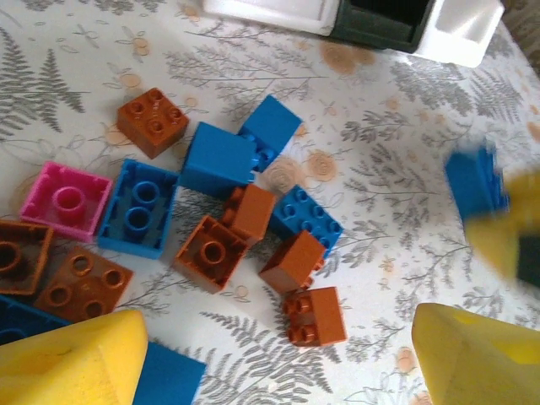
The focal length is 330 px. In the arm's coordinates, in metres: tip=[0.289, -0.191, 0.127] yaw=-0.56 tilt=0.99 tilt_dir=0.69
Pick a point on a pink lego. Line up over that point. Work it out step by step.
Pink lego: at (66, 200)
Where the gripper would land: (191, 345)
Error right in the picture ≈ -0.077 m
Error up in the picture ≈ 0.066 m
Picture right, in the arm's axes = (cos(yaw), sin(yaw)) = (cos(-0.56), sin(-0.56)) = (0.847, -0.531)
Picture up, in the arm's axes = (-sin(yaw), cos(yaw)) = (0.531, 0.847)
Move = error right × picture right + error up × picture up = -0.077 × (0.847, -0.531) + 0.066 × (0.531, 0.847) = (-0.030, 0.097) m
Target = tip + move = (0.289, -0.191) + (-0.030, 0.097) = (0.259, -0.094) m
Distance to move = √((-0.030)² + 0.097²) = 0.102 m
Lined up to begin with (within 0.02 m)? 0.102 ≥ 0.02, so no
